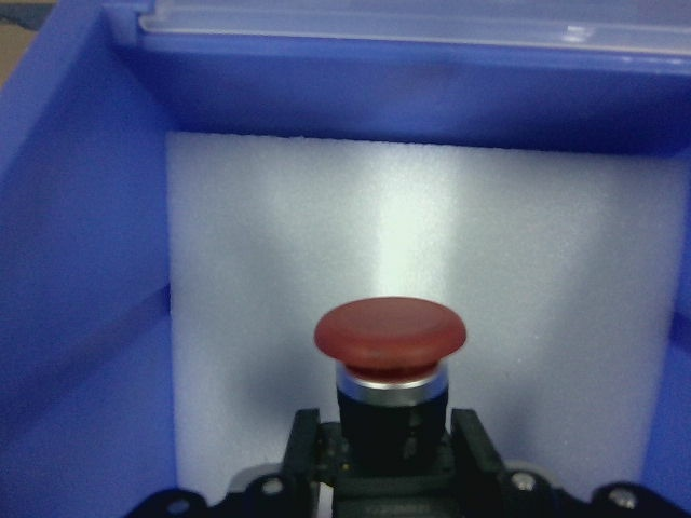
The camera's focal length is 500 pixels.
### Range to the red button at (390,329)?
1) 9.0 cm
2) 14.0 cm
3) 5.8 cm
2

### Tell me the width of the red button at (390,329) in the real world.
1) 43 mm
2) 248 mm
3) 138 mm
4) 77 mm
1

